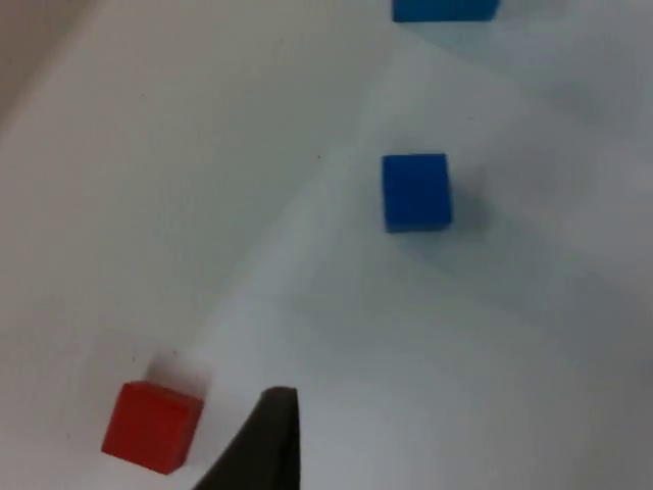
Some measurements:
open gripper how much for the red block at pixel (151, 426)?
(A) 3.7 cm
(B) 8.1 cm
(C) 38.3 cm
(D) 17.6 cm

A

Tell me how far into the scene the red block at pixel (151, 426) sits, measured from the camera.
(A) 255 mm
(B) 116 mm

A

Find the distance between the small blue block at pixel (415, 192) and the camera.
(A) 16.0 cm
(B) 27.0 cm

B

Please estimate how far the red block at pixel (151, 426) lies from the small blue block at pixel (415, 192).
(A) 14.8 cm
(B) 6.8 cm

A

